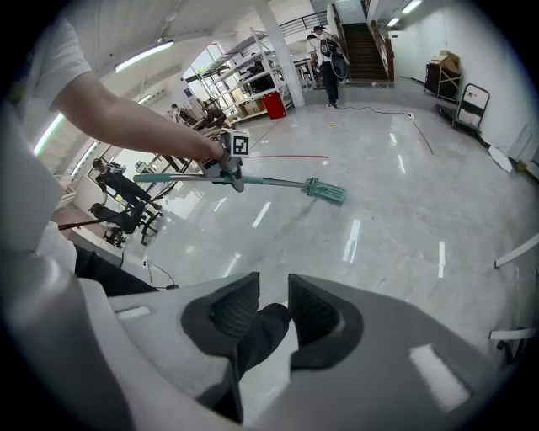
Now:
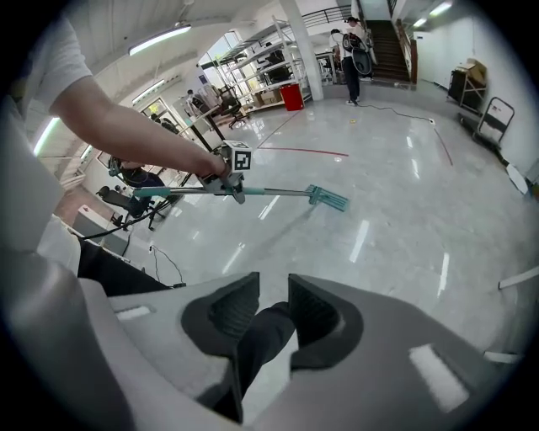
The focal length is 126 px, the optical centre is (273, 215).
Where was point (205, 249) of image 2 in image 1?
[198, 259]
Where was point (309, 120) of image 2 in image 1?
[292, 127]
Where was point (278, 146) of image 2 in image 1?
[264, 154]
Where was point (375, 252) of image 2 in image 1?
[363, 247]
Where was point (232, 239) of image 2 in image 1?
[223, 247]
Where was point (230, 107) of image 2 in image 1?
[215, 119]
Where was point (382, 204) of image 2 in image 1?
[366, 200]
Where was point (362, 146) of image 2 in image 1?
[343, 147]
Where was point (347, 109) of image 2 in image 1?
[328, 113]
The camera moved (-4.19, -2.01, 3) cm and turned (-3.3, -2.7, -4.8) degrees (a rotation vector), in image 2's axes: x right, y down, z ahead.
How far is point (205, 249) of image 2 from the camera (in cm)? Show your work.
In image 1: (198, 259)
Lens distortion: too large to triangulate
Depth ≈ 99.5 cm
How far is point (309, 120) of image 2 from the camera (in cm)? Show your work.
In image 1: (292, 127)
Lens distortion: too large to triangulate
Depth ≈ 151.7 cm
